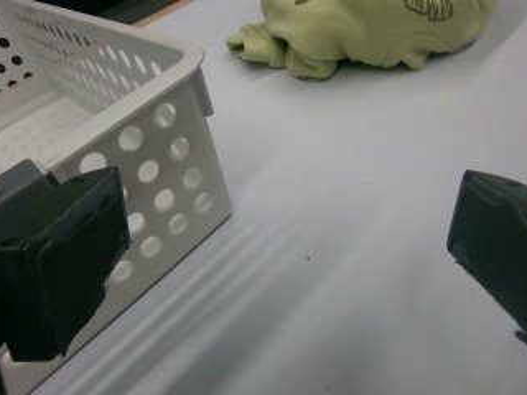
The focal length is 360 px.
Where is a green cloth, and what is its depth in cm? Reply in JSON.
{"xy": [381, 33], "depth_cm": 21.6}
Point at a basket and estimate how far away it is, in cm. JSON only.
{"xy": [60, 119], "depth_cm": 29.7}
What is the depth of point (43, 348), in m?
0.063
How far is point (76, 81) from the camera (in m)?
0.262
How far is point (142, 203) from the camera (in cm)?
13.5
